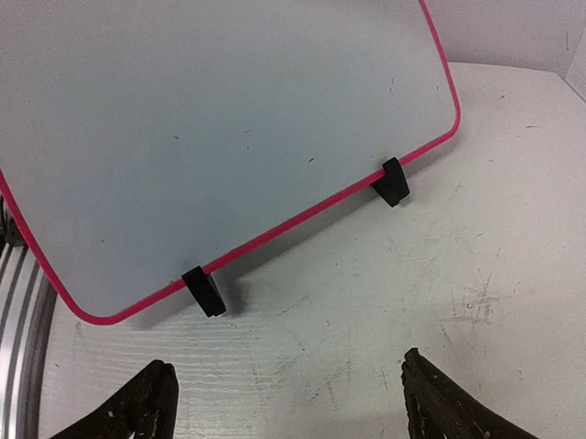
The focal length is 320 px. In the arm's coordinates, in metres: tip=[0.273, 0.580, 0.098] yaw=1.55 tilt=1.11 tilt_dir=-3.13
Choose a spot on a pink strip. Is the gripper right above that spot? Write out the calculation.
Pink strip: pixel (261, 240)
Going straight down, the gripper lands at: (301, 399)
Gap right in the image: about -0.022 m
Gap up in the image: about 0.097 m
Image right, in the arm's axes = (cos(yaw), sin(yaw)) = (cos(1.55), sin(1.55)) = (0.021, 1.000)
Image up, in the arm's axes = (-sin(yaw), cos(yaw)) = (-1.000, 0.021)
Move = gap right * image right + gap up * image up = -0.022 * (0.021, 1.000) + 0.097 * (-1.000, 0.021) = (-0.097, -0.020) m
New position = tip + move = (0.273, 0.580) + (-0.097, -0.020) = (0.176, 0.560) m
Length of the move = sqrt((-0.097)^2 + (-0.020)^2) = 0.099 m
Lined up (within 0.02 m)? 0.099 >= 0.02, so no
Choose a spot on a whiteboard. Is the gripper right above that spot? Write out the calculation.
Whiteboard: pixel (171, 128)
Going straight down, the gripper lands at: (301, 399)
Gap right in the image: about -0.067 m
Gap up in the image: about 0.130 m
Image right, in the arm's axes = (cos(yaw), sin(yaw)) = (cos(1.55), sin(1.55)) = (0.021, 1.000)
Image up, in the arm's axes = (-sin(yaw), cos(yaw)) = (-1.000, 0.021)
Move = gap right * image right + gap up * image up = -0.067 * (0.021, 1.000) + 0.130 * (-1.000, 0.021) = (-0.131, -0.064) m
New position = tip + move = (0.273, 0.580) + (-0.131, -0.064) = (0.142, 0.516) m
Length of the move = sqrt((-0.131)^2 + (-0.064)^2) = 0.146 m
Lined up (within 0.02 m)? 0.146 >= 0.02, so no
